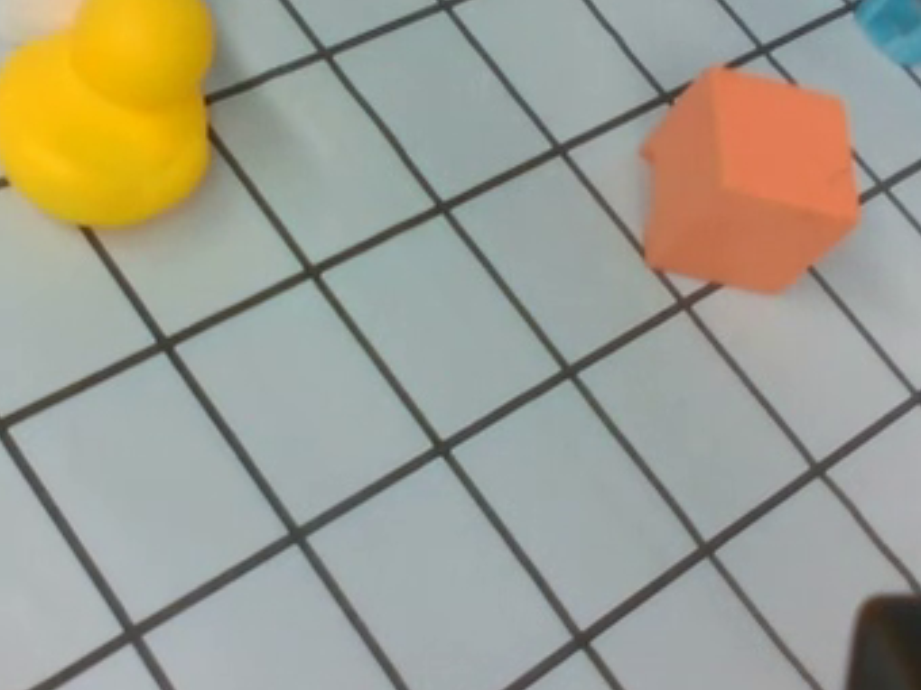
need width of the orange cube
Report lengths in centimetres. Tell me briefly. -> Around 5.2 centimetres across.
